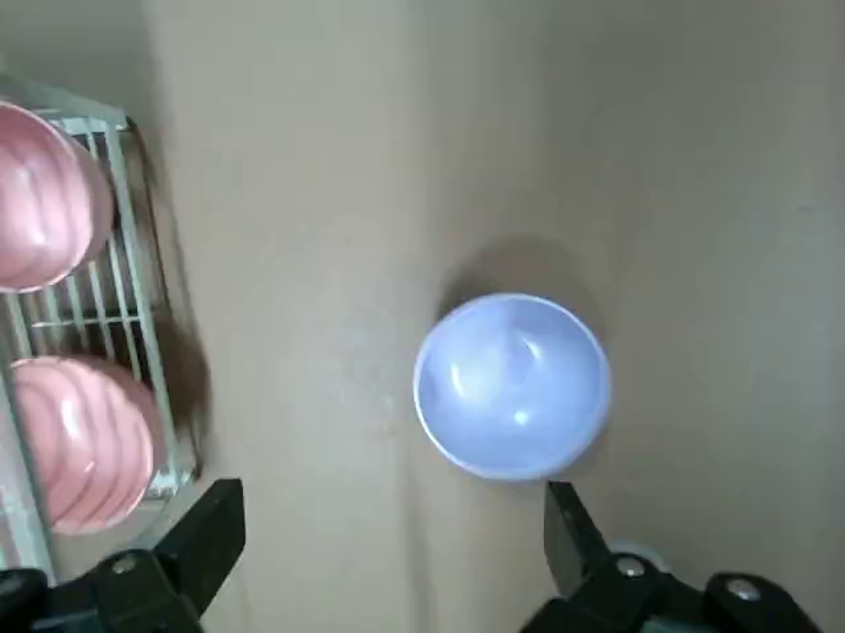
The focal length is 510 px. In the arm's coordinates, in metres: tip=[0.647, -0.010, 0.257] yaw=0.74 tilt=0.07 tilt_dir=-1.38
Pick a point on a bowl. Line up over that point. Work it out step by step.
Bowl: at (511, 375)
Spot straight below the gripper: (429, 338)
Offset right in the picture ≈ 0.064 m
Offset up in the picture ≈ -0.035 m
Picture right, in the arm's axes = (cos(yaw), sin(yaw)) = (cos(0.74), sin(0.74)) = (0.738, 0.674)
Picture up, in the arm's axes = (-sin(yaw), cos(yaw)) = (-0.674, 0.738)
Move = offset right × picture right + offset up × picture up = 0.064 × (0.738, 0.674) + (-0.035) × (-0.674, 0.738) = (0.071, 0.017) m
Goal = tip + move = (0.647, -0.010) + (0.071, 0.017) = (0.718, 0.007) m
Distance to move = √(0.071² + 0.017²) = 0.073 m
Lined up before the move (within 0.02 m)? 0.073 ≥ 0.02, so no
